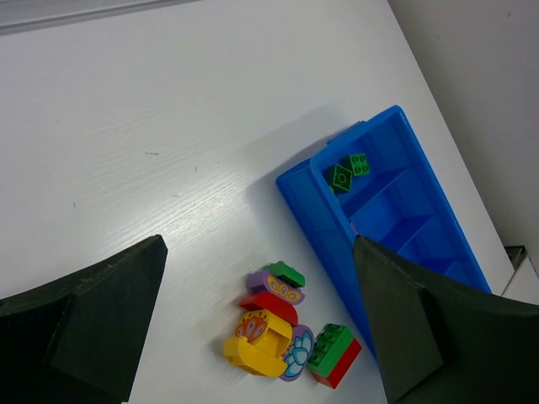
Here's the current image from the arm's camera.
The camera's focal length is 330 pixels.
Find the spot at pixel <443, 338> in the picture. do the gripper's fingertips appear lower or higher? Higher.
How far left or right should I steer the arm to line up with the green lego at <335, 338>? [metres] 0.085 metres right.
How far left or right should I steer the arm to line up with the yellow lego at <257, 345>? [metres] 0.008 metres left.
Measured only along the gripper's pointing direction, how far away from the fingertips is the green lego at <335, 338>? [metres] 0.050 metres.
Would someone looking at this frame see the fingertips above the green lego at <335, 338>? Yes.
